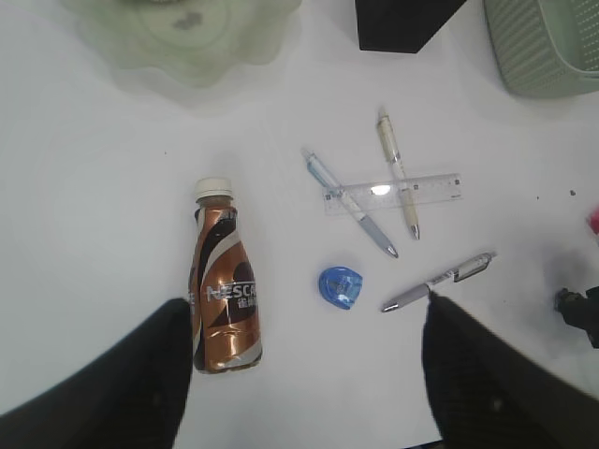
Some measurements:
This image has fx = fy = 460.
Query: If someone slid the Nescafe coffee bottle over to the white cap near (x=209, y=186), would it travel up or down in the frame?
Result: up
Query: Should the robot shift its gripper right or left to close the space between the gripper and the white cap near (x=209, y=186)?
Result: left
Query: Judging by the picture, is the gripper right of the Nescafe coffee bottle or left of it?
Result: right
